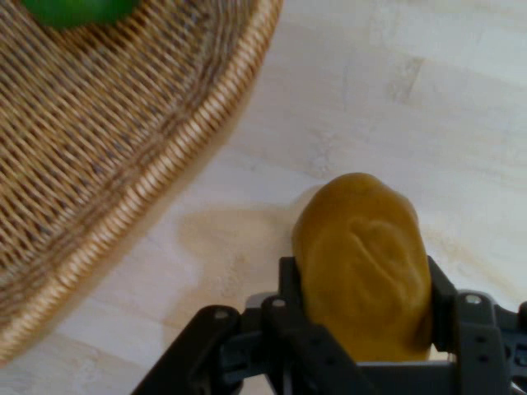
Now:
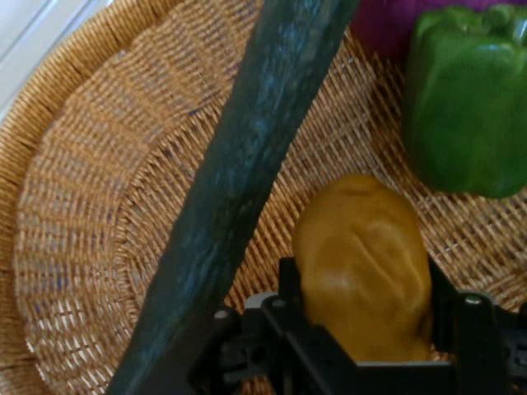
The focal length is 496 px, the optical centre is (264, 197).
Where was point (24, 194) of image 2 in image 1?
out of view
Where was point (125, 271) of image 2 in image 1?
out of view
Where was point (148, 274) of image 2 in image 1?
out of view
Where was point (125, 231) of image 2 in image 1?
out of view
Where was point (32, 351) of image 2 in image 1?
out of view
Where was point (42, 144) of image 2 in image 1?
out of view
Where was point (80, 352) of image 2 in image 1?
out of view
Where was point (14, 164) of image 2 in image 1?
out of view
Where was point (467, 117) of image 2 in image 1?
out of view
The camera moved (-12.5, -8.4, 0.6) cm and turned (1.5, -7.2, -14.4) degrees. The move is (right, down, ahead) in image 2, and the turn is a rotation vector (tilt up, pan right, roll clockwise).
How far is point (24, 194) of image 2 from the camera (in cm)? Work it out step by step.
Match in image 1: out of view, so can't triangulate
Estimated depth ~ 28.1 cm
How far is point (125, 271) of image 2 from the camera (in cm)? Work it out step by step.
Match in image 1: out of view, so can't triangulate
Estimated depth ~ 30.8 cm
